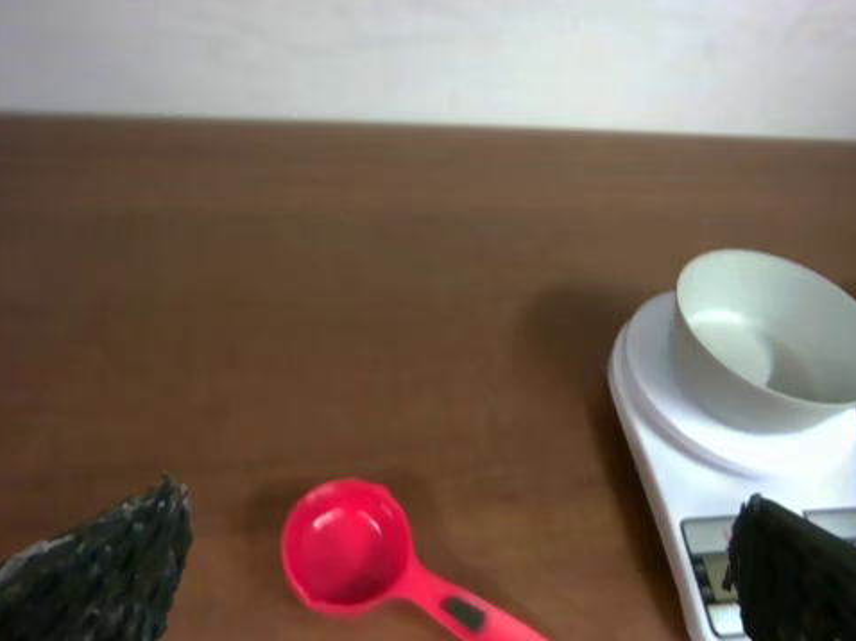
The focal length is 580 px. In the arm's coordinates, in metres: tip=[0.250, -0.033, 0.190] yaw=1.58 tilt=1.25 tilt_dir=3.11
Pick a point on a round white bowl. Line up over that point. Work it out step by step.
Round white bowl: pixel (781, 353)
Where the gripper would land: below the picture
Offset right in the picture ~ 0.219 m
Offset up in the picture ~ 0.204 m
Picture right, in the arm's axes = (cos(yaw), sin(yaw)) = (cos(1.58), sin(1.58)) = (-0.009, 1.000)
Picture up, in the arm's axes = (-sin(yaw), cos(yaw)) = (-1.000, -0.009)
Move = offset right * picture right + offset up * picture up = 0.219 * (-0.009, 1.000) + 0.204 * (-1.000, -0.009) = (-0.206, 0.217) m
Target = tip + move = (0.250, -0.033) + (-0.206, 0.217) = (0.044, 0.184) m
Length of the move = sqrt((-0.206)**2 + 0.217**2) = 0.299 m
Lined up already (within 0.02 m)? 0.299 >= 0.02, so no
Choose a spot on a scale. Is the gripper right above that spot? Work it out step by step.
Scale: pixel (710, 462)
Where the gripper would land: below the picture
Offset right in the picture ~ 0.155 m
Offset up in the picture ~ 0.130 m
Picture right, in the arm's axes = (cos(yaw), sin(yaw)) = (cos(1.58), sin(1.58)) = (-0.009, 1.000)
Picture up, in the arm's axes = (-sin(yaw), cos(yaw)) = (-1.000, -0.009)
Move = offset right * picture right + offset up * picture up = 0.155 * (-0.009, 1.000) + 0.130 * (-1.000, -0.009) = (-0.131, 0.154) m
Target = tip + move = (0.250, -0.033) + (-0.131, 0.154) = (0.119, 0.121) m
Length of the move = sqrt((-0.131)**2 + 0.154**2) = 0.202 m
Lined up (within 0.02 m)? 0.202 >= 0.02, so no
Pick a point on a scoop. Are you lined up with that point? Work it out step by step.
Scoop: pixel (351, 563)
Where the gripper would land: below the picture
Offset right in the picture ~ -0.034 m
Offset up in the picture ~ 0.071 m
Picture right, in the arm's axes = (cos(yaw), sin(yaw)) = (cos(1.58), sin(1.58)) = (-0.009, 1.000)
Picture up, in the arm's axes = (-sin(yaw), cos(yaw)) = (-1.000, -0.009)
Move = offset right * picture right + offset up * picture up = -0.034 * (-0.009, 1.000) + 0.071 * (-1.000, -0.009) = (-0.071, -0.035) m
Target = tip + move = (0.250, -0.033) + (-0.071, -0.035) = (0.179, -0.068) m
Length of the move = sqrt((-0.071)**2 + (-0.035)**2) = 0.079 m
Lined up (within 0.02 m)? 0.079 >= 0.02, so no
